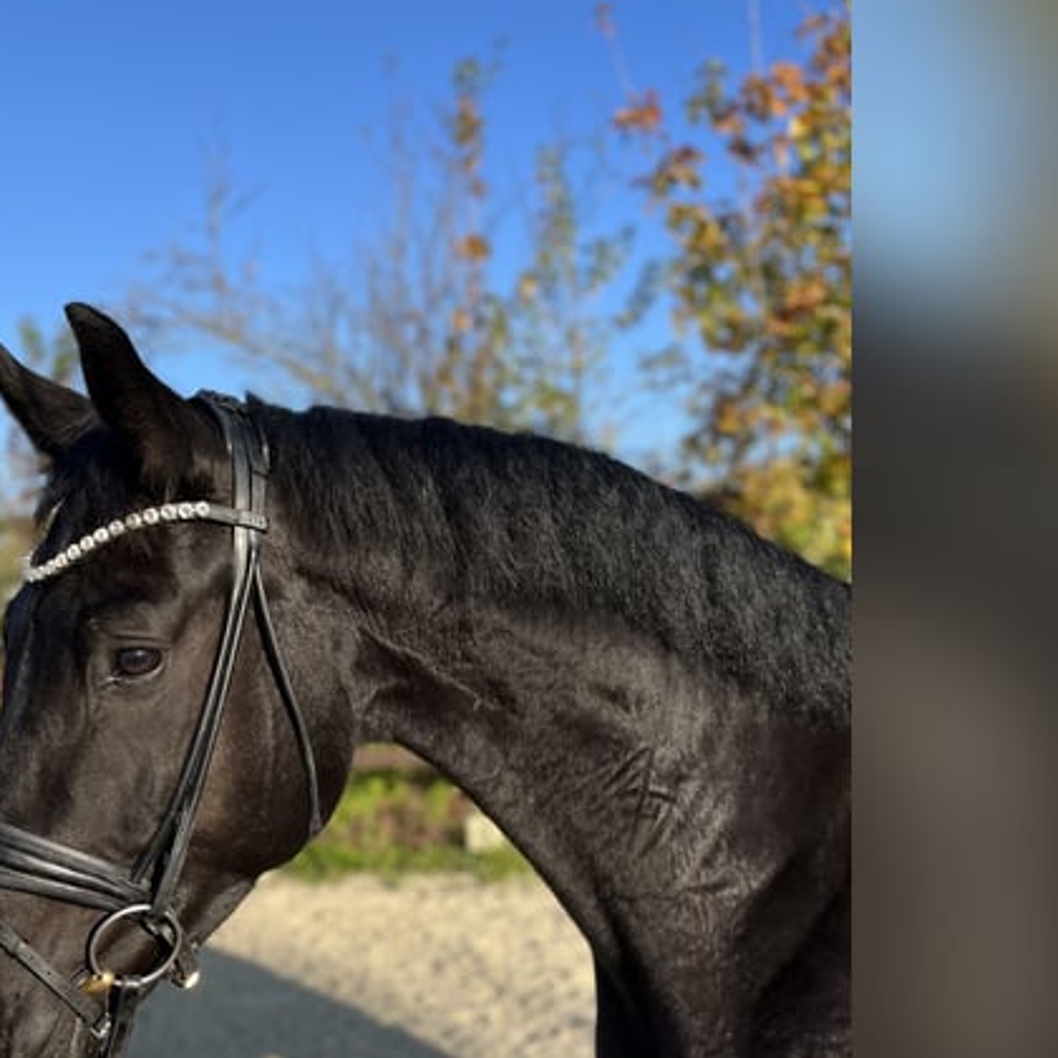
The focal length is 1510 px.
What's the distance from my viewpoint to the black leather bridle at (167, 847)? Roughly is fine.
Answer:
around 126 centimetres
